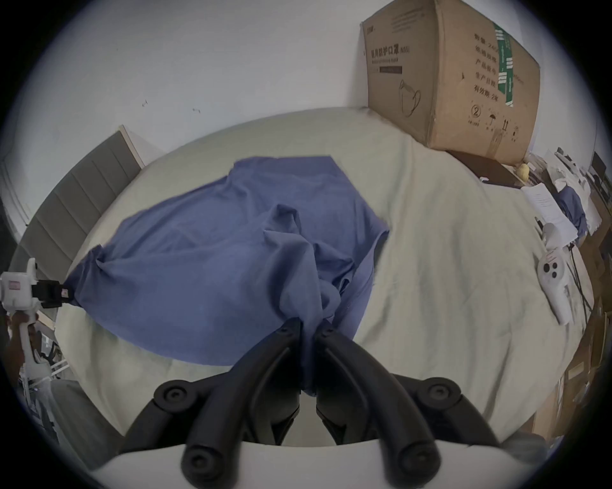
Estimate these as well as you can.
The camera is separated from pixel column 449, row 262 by 17.2 cm.
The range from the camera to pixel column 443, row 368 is 10.9 cm.
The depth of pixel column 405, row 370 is 12.0 cm.
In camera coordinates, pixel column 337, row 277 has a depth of 17.6 cm.
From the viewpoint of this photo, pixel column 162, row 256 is 23.4 cm away.
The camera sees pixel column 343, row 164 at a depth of 32.8 cm.
